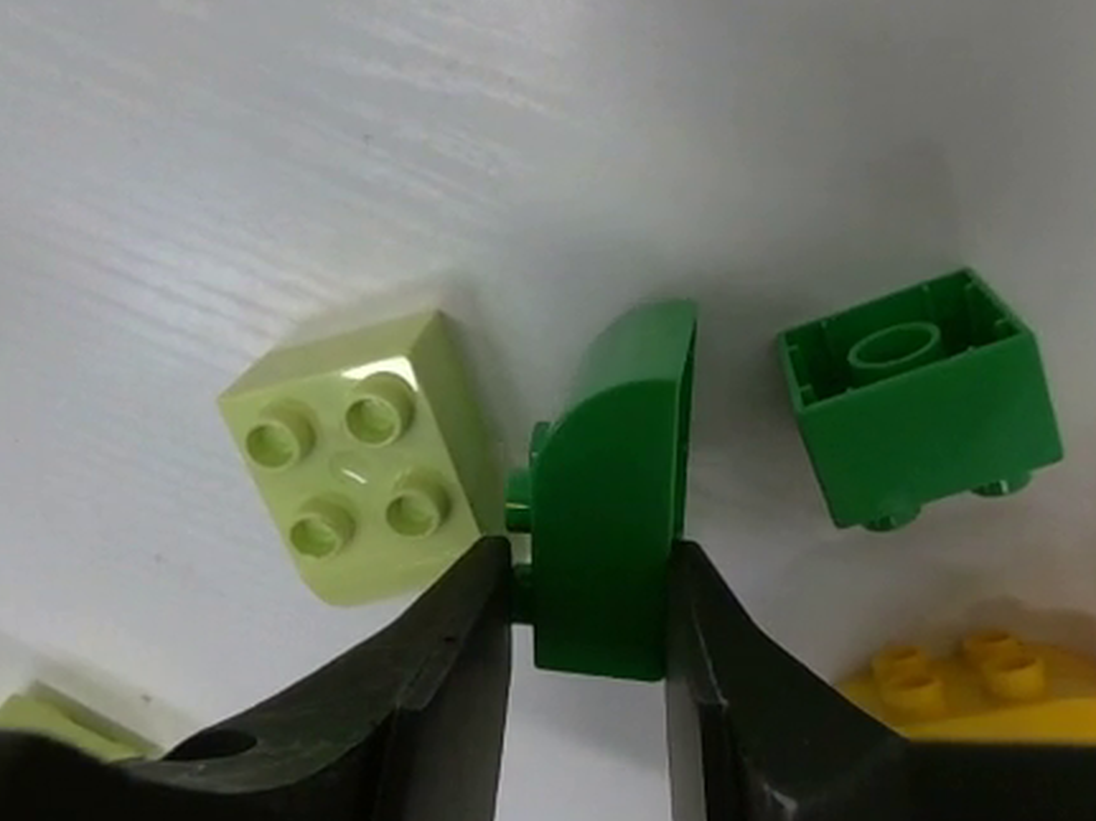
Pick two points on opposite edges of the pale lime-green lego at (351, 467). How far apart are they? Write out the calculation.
True size ~ 3.6 cm
Edges: (264, 499), (484, 420)
Size in the image = sqrt((484 - 264)**2 + (499 - 420)**2) = 234 px
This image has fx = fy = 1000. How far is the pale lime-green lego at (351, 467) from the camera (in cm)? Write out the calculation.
Distance = focal length * true size / size in the image = 1000 * 3.6 / 234 = 15.4 cm
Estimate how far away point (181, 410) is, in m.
0.17
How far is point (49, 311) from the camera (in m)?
0.16
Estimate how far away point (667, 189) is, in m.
0.15
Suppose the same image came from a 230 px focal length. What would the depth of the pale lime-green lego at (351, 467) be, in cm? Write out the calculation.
Distance = focal length * true size / size in the image = 230 * 3.6 / 234 = 3.5 cm
